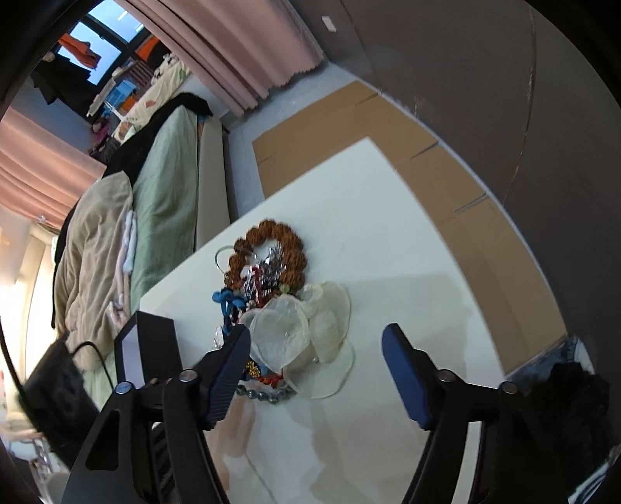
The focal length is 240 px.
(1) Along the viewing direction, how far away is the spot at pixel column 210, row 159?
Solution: 895 millimeters
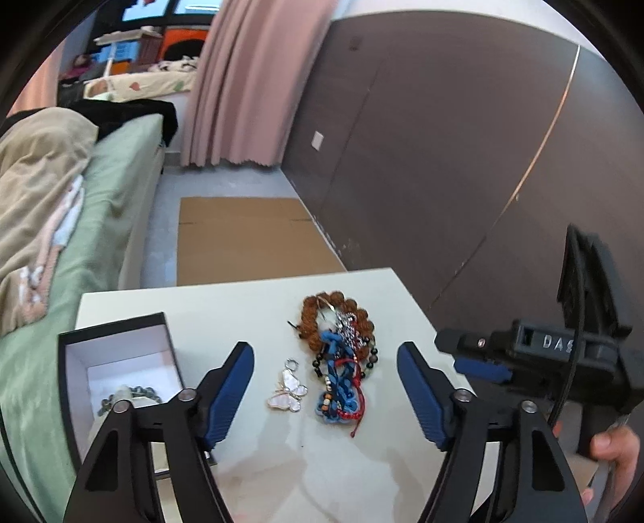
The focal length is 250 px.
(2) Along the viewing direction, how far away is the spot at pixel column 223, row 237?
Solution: 970 millimeters
